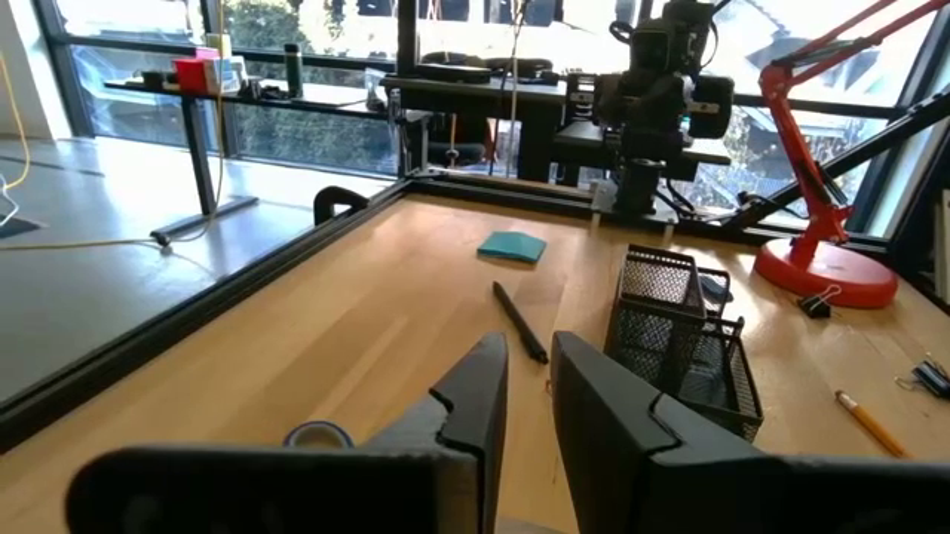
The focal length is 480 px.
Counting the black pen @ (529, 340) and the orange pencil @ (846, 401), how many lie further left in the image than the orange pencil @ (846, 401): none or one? one
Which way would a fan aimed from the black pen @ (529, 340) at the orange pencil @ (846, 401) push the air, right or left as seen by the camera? right
